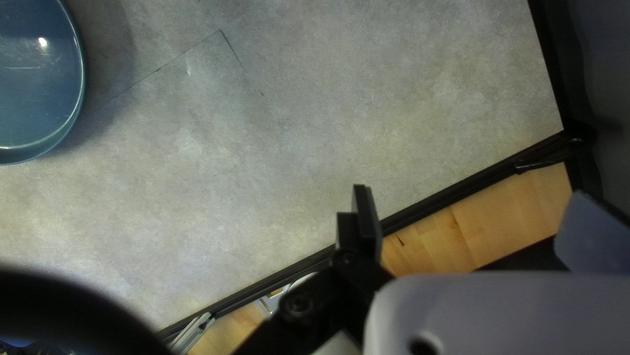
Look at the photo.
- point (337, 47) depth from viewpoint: 383 mm
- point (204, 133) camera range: 413 mm
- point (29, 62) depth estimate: 375 mm
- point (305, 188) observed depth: 446 mm
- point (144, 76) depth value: 386 mm
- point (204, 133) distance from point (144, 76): 88 mm
